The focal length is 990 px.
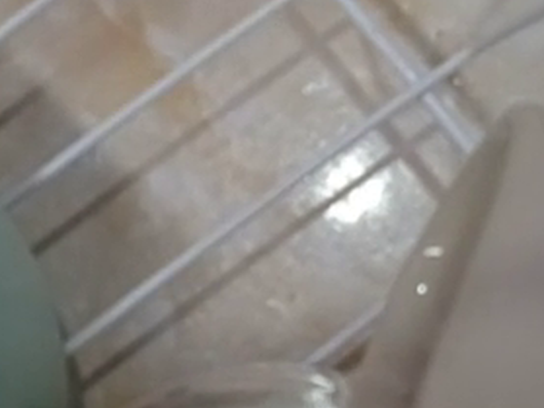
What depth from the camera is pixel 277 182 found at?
0.216 meters

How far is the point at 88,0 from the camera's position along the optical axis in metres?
0.226

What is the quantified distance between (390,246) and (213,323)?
0.135 ft

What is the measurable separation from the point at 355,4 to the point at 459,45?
0.025m

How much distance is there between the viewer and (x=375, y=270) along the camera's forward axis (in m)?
0.212

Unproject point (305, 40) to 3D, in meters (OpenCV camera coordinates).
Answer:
(0.007, -0.037, 0.223)

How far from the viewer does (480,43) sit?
0.221 meters

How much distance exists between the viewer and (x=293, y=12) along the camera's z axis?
8.84 inches

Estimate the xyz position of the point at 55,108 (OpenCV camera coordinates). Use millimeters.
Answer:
(-49, -22, 221)

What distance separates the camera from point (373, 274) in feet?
0.694

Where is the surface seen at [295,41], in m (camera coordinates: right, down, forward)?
(0.005, -0.036, 0.223)

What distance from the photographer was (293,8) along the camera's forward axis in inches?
8.85

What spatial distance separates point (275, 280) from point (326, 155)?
0.030 metres

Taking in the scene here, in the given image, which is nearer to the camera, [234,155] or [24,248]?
[24,248]

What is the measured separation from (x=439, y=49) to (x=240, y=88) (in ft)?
0.149

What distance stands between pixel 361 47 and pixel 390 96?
0.013 m

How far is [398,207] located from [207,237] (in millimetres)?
42

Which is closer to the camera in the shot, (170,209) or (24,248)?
(24,248)

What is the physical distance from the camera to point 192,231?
0.705ft

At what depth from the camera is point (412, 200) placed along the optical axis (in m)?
0.214
